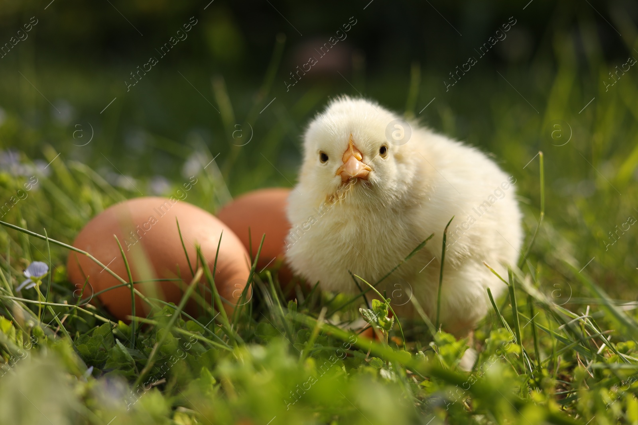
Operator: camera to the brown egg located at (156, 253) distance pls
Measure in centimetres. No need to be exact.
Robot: The brown egg located at (156, 253) is at a depth of 20cm.
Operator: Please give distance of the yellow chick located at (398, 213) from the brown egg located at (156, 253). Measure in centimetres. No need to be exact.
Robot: From the yellow chick located at (398, 213) to the brown egg located at (156, 253) it is 7cm.
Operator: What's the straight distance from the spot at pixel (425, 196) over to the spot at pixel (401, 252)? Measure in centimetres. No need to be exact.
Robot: Taking depth into account, the spot at pixel (425, 196) and the spot at pixel (401, 252) are 2cm apart.
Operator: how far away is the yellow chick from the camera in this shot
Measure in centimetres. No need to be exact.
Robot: The yellow chick is at a depth of 20cm.
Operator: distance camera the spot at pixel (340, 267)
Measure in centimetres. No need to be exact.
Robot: By my estimate, the spot at pixel (340, 267) is 20cm from the camera.
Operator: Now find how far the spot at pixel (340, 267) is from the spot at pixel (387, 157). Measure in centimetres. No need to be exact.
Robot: The spot at pixel (340, 267) lies at a distance from the spot at pixel (387, 157) of about 4cm.
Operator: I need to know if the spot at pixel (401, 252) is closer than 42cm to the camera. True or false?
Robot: True.
